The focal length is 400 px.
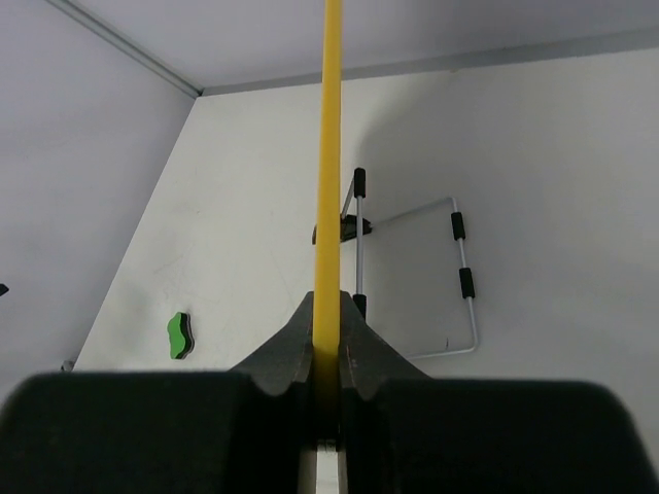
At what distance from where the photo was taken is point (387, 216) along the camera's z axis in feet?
1.45

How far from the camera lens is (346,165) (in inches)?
20.29

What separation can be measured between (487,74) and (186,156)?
0.66 meters

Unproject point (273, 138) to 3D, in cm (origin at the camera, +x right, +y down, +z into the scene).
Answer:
(-9.4, -18.7, 65.7)

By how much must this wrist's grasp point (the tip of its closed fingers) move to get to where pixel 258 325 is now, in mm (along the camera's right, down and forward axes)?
(-92, 78, 377)

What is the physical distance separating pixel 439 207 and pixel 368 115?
0.19 metres

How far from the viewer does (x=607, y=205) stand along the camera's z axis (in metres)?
0.30

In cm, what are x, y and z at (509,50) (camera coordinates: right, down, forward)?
(18.8, -21.2, 41.9)

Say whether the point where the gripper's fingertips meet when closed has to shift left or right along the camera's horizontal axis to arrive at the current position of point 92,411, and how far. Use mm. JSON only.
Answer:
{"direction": "left", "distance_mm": 18}

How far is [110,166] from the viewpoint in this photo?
912 millimetres

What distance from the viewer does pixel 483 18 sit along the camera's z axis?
40.4 centimetres

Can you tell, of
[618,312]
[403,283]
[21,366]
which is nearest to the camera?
[618,312]

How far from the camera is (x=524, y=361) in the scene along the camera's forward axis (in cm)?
30.6

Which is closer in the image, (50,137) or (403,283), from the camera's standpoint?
(403,283)

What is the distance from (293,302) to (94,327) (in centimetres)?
65.4

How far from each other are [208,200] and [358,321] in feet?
2.22

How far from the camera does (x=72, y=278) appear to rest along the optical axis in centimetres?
91.8

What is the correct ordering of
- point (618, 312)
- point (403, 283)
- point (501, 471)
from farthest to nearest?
point (403, 283)
point (618, 312)
point (501, 471)

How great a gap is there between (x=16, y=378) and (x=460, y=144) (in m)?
1.05

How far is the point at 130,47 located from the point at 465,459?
1054mm

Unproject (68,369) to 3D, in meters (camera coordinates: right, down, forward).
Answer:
(-0.611, 0.274, 0.927)

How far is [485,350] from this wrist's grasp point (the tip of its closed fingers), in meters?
0.23

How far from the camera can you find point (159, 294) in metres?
0.74

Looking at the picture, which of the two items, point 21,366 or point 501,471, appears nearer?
point 501,471

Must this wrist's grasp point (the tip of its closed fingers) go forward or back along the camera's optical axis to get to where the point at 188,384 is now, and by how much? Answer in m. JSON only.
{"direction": "back", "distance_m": 0.116}

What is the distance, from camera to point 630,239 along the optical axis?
28.6 cm

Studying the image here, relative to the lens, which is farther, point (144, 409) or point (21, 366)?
point (21, 366)
